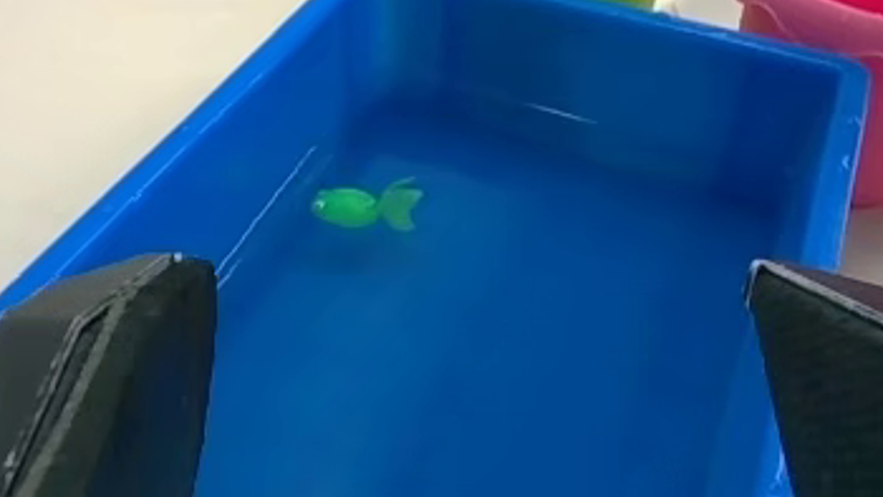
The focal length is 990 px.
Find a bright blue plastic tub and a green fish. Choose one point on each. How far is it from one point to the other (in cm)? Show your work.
Bright blue plastic tub: at (460, 404), depth: about 27.6 cm
Green fish: at (346, 208), depth: about 33.7 cm
Difference in the image plane: about 6.9 cm
Depth difference = 33.7 - 27.6 = 6.1 cm
Distance = sqrt(difference in the image plane^2 + depth difference^2) = sqrt(6.9^2 + 6.1^2) = 9.2 cm
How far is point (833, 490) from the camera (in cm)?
8.1
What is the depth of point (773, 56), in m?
0.317
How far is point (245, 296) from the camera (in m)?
0.302
